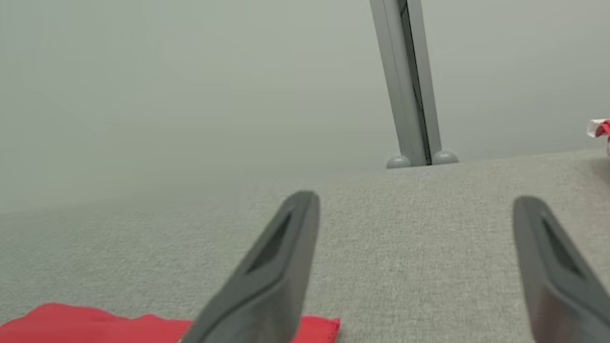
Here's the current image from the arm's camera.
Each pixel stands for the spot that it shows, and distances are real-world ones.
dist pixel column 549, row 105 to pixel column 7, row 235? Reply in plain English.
Just about 64.8 cm.
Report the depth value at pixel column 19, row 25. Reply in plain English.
That's 86.2 cm.
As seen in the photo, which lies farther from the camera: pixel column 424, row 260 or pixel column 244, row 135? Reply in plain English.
Pixel column 244, row 135, I'd say.
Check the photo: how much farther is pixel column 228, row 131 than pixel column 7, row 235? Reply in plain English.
That's about 28.5 cm.
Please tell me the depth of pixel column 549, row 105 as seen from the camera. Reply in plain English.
I'd estimate 64.3 cm.
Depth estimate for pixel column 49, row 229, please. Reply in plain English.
Looks like 53.4 cm.
